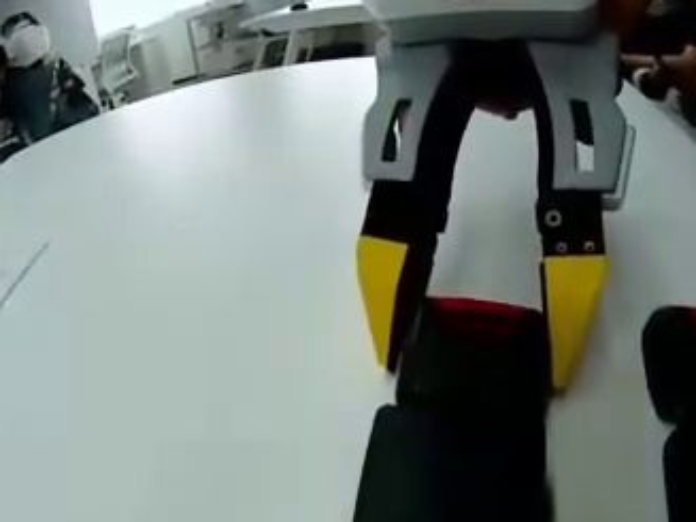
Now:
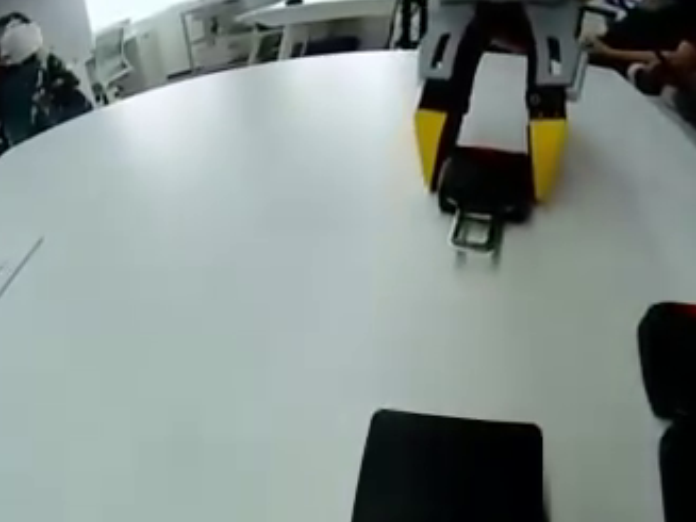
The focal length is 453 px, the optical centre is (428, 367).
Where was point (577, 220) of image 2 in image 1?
hidden
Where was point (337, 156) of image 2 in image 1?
[342, 162]
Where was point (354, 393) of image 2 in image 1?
[358, 397]
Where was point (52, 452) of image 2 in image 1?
[57, 455]
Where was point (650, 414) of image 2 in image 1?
[654, 417]
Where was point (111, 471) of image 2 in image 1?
[116, 474]
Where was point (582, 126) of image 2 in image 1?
hidden
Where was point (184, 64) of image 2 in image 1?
[189, 70]
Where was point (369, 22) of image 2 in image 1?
[374, 28]
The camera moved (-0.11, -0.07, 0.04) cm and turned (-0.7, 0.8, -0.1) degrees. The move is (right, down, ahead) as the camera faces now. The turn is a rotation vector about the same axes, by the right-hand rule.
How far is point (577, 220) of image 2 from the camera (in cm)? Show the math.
Match in image 1: hidden, so can't triangulate
Depth: about 24.4 cm
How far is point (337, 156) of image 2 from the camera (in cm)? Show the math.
Match in image 1: (342, 162)
Lens distortion: too large to triangulate
Depth: about 29.4 cm
